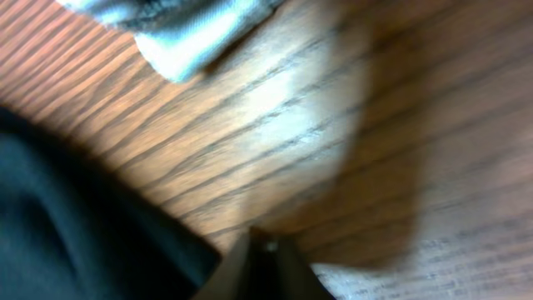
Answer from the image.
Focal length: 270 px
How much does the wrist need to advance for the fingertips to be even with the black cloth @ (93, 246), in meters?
0.006

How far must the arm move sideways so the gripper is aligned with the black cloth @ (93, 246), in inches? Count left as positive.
2.6

